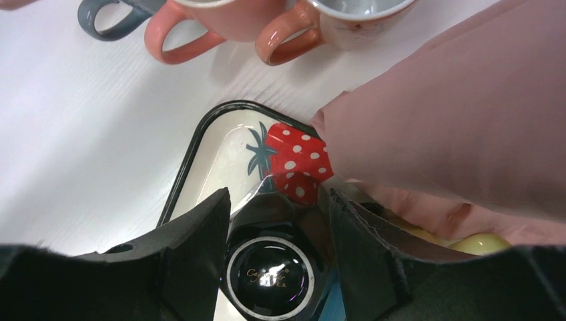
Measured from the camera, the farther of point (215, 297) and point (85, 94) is point (85, 94).
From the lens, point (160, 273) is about 6.4 cm away.
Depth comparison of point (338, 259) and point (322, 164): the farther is point (322, 164).
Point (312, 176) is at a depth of 25.5 cm.
